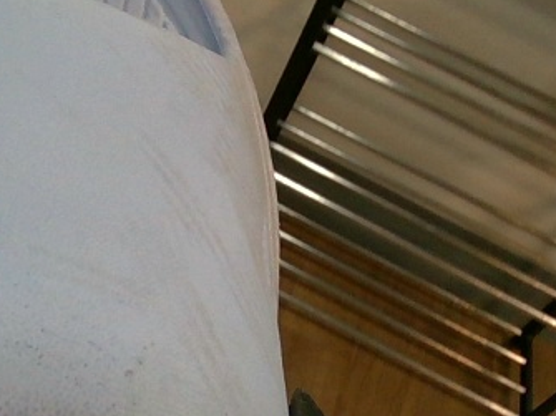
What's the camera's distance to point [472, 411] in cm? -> 80.4 centimeters.
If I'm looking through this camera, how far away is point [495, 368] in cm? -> 85.1 centimeters.
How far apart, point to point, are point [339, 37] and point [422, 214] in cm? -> 28.2 centimeters.
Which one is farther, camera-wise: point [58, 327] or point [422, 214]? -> Point [422, 214].
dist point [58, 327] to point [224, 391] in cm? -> 2.0 centimeters.
